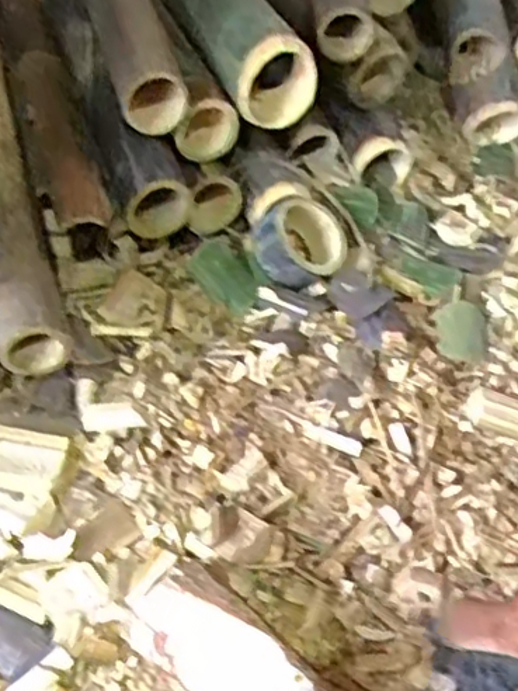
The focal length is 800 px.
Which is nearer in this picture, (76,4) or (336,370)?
(336,370)

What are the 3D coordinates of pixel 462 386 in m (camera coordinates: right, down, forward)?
(0.166, 0.035, 0.658)

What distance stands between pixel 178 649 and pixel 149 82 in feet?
1.366

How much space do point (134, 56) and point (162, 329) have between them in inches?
8.29

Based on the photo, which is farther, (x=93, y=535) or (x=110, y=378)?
(x=110, y=378)

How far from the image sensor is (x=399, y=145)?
78.1 centimetres

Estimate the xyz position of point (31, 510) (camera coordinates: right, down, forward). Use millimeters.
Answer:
(-159, 115, 545)

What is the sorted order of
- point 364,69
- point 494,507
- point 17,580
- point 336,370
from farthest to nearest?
1. point 364,69
2. point 336,370
3. point 494,507
4. point 17,580

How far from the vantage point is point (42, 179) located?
0.644 m

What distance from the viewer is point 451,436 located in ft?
2.072

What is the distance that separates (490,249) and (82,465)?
43.1 cm

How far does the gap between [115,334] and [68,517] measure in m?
0.165

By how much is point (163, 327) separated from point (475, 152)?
422 millimetres

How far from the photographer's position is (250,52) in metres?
0.651

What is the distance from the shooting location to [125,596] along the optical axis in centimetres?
51.2

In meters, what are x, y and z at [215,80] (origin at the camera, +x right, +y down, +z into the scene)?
(-0.037, -0.223, 0.699)

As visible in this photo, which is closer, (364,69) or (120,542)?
(120,542)

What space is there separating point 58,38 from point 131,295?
10.69 inches

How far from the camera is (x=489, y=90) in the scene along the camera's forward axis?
84.8 centimetres

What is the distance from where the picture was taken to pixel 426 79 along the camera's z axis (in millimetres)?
966

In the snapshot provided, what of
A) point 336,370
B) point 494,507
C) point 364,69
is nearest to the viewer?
point 494,507

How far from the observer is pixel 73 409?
596mm

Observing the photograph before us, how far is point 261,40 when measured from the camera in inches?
25.89
